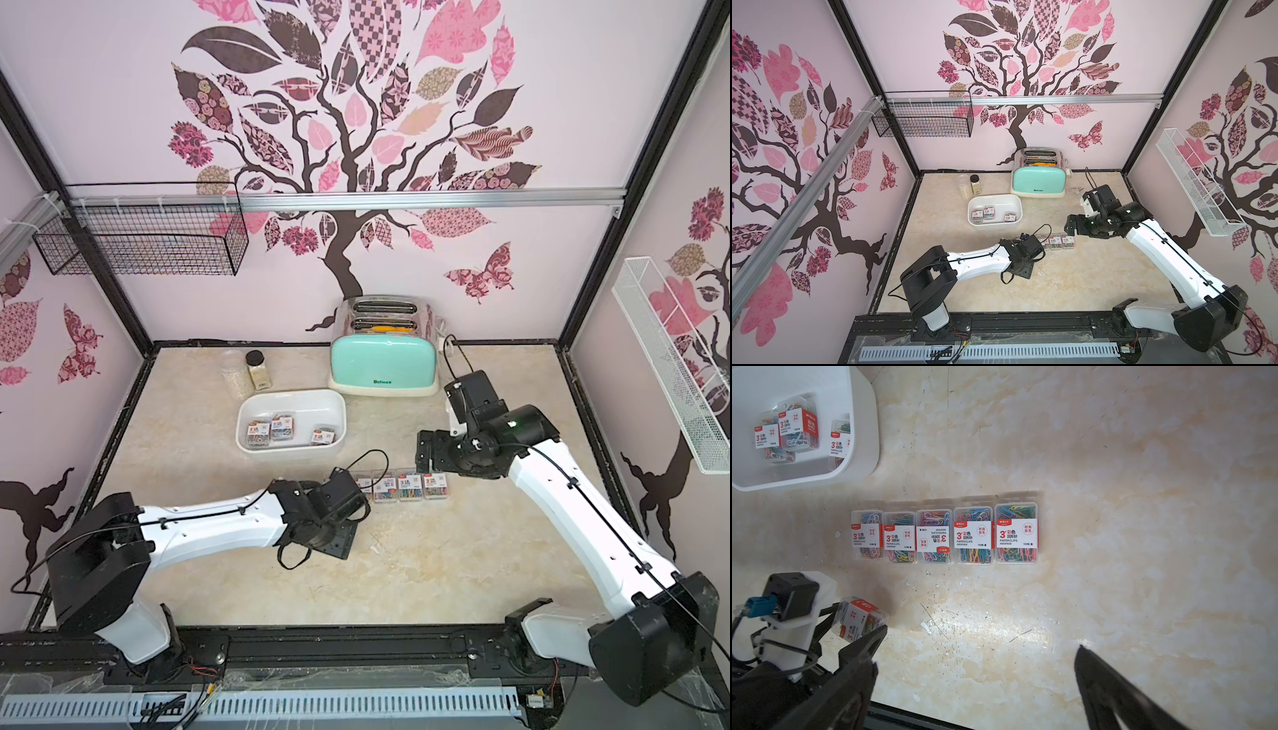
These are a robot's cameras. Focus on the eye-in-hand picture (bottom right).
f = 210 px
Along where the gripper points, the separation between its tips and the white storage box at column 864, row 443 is 23.8 cm.
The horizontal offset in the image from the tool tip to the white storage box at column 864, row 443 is 14.8 cm to the left.
